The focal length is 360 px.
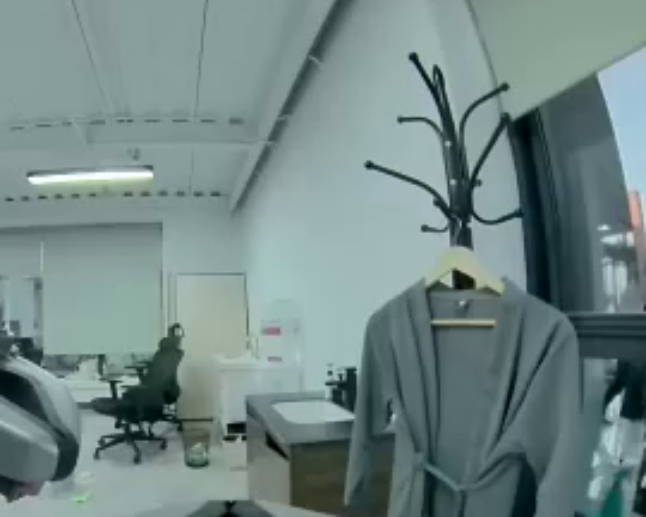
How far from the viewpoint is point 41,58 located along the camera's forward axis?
191.3cm

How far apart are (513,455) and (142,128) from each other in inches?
135.71

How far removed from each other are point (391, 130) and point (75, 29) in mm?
1990

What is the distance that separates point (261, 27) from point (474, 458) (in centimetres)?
247.3

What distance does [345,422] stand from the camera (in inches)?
52.43

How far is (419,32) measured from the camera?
1.460 metres

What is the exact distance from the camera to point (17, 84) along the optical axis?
6.755ft

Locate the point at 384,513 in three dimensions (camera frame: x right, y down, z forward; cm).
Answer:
(21.1, 72.2, 90.7)

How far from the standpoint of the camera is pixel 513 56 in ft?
3.692

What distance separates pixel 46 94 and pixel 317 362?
2.931 meters

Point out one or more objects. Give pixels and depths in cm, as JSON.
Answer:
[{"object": "grey robe", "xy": [470, 400], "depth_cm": 68.2}, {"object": "coat rack", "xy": [453, 147], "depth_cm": 83.6}]

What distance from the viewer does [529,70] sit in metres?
1.070

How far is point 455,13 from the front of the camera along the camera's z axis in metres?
1.293

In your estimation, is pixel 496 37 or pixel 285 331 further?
pixel 285 331

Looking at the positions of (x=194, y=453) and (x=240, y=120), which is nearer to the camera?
(x=194, y=453)

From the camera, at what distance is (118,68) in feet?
7.357

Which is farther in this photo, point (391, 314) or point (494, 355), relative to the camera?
point (391, 314)

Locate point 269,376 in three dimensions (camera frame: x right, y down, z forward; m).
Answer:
(-0.354, 0.815, 2.379)
